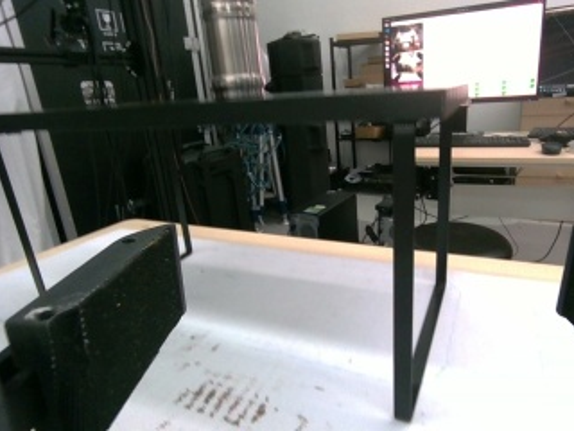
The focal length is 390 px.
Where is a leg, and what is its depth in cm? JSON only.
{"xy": [402, 270], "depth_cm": 22.7}
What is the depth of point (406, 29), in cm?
158.6
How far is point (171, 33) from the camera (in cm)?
228.7
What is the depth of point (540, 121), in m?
2.223
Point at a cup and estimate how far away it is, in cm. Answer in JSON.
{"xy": [234, 47], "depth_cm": 27.7}
